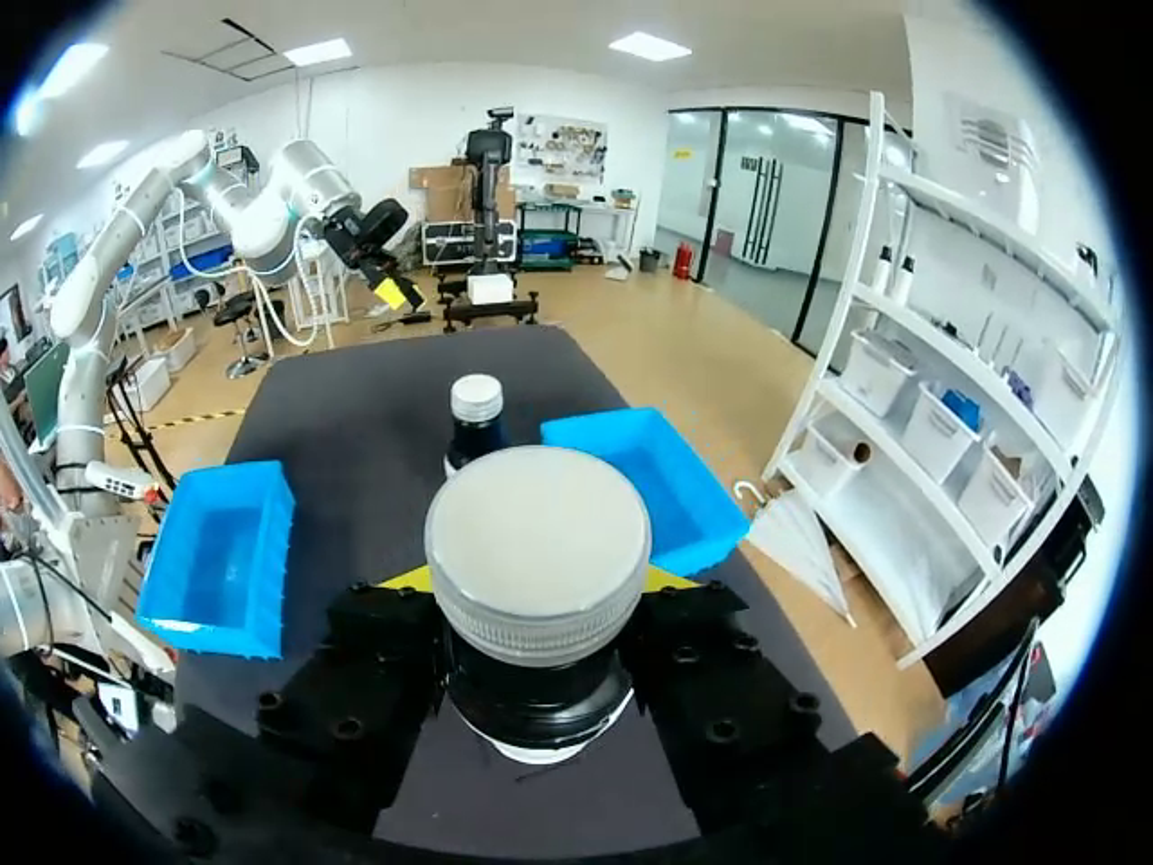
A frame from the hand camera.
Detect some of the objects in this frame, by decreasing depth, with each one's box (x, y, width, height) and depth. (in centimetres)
black trash can: [640, 247, 21, 27], 420.1 cm
red fire extinguisher: [672, 241, 22, 38], 412.2 cm
cardboard box: [409, 164, 106, 58], 332.7 cm
black stool: [213, 292, 55, 86], 179.8 cm
white plastic basket: [793, 425, 70, 72], 127.5 cm
blue plastic bin: [540, 409, 209, 168], 43.8 cm

